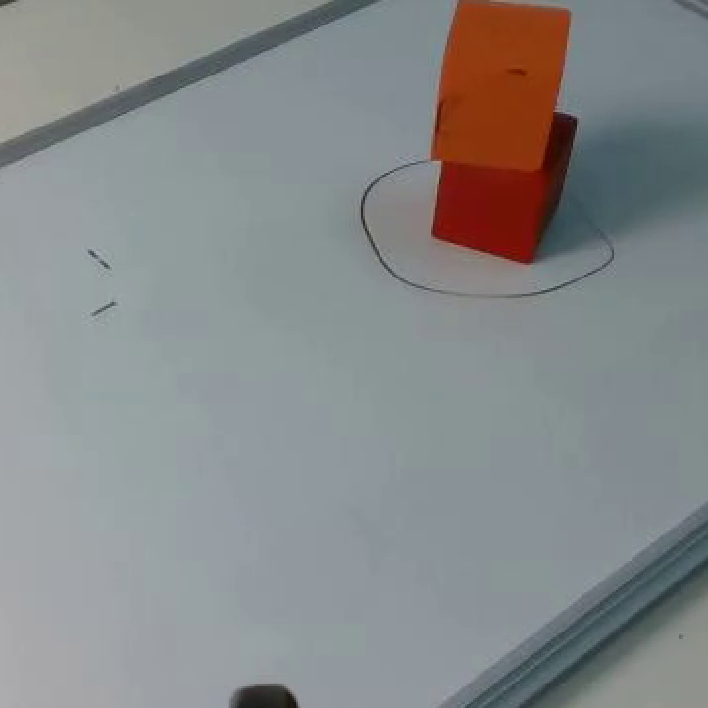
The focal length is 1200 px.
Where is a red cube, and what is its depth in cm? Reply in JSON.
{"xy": [491, 208], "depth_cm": 55.5}
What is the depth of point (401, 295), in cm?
55.9
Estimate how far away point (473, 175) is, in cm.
54.5
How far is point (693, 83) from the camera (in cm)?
67.2
